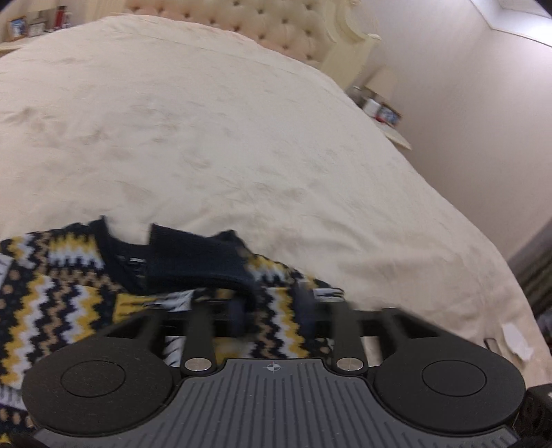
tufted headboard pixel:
(276, 24)
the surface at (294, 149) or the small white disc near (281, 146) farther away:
small white disc not visible
